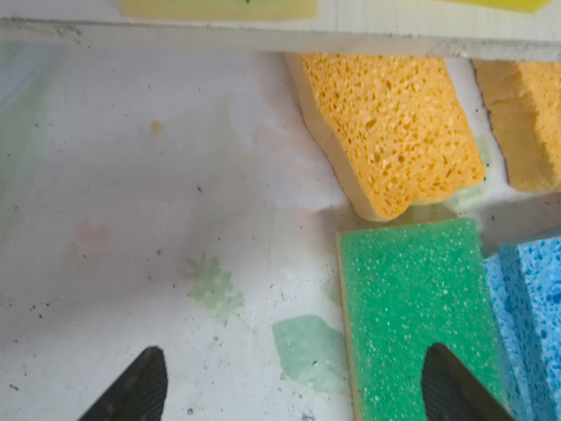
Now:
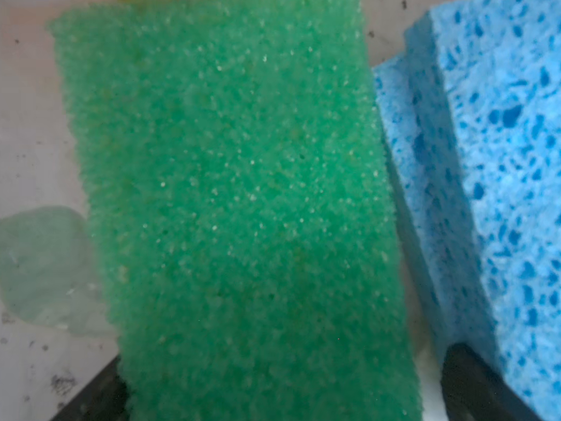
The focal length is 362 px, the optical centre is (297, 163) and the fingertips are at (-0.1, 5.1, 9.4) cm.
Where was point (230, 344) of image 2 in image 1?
[414, 406]
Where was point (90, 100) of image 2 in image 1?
[357, 275]
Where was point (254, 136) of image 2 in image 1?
[429, 296]
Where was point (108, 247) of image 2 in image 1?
[361, 347]
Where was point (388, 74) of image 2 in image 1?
[490, 264]
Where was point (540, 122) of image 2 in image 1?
out of view
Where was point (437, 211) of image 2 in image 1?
[518, 340]
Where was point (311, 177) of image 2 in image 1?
[456, 319]
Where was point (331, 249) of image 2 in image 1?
[465, 358]
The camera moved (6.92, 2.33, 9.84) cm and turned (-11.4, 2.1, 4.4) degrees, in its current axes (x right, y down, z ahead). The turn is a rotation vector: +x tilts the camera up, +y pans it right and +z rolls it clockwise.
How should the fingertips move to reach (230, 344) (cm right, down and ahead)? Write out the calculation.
Match in image 1: (414, 406)
Lens distortion: small
With the camera's turn undone = (414, 406) rotated by (11.4, -2.1, -4.4) degrees = (402, 303)
Parallax in x = 402 - 230 = 172 px
Pixels from centre = 402 - 297 = 105 px
Depth = (focal length × move right - pixels from centre × move ahead) / parallax = (362 × 6.92 - 105 × 9.84) / 172 = (2505.04 - 1033.2) / 172 = 1471.84 / 172 = 8.6 cm
Right of the camera ≈ -1.6 cm
Down from the camera ≈ 4.0 cm
From the fingertips = (right, down, depth) - fingertips = (-1.6, 4.0, 8.6) - (-0.1, 5.1, 9.4) = (-1.5, -1.1, -0.8) cm
Would closing now pinch that exact spot? maybe
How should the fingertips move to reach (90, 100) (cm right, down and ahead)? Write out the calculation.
Match in image 1: (357, 275)
Lens distortion: small
With the camera's turn undone = (357, 275) rotated by (11.4, -2.1, -4.4) degrees = (347, 195)
Parallax in x = 347 - 90 = 257 px
Pixels from centre = 347 - 297 = 50 px
Depth = (focal length × move right - pixels from centre × move ahead) / parallax = (362 × 6.92 - 50 × 9.84) / 257 = (2505.04 - 492) / 257 = 2013.04 / 257 = 7.8 cm
Right of the camera = (x - centre x) × depth / focal length = (90 - 297) × 7.8 / 362 = -4.5 cm
Down from the camera = (y - centre y) × depth / focal length = (100 - 163) × 7.8 / 362 = -1.4 cm
From the fingertips = (right, down, depth) - fingertips = (-4.5, -1.4, 7.8) - (-0.1, 5.1, 9.4) = (-4.4, -6.5, -1.6) cm
Would closing now pinch that exact spot? no
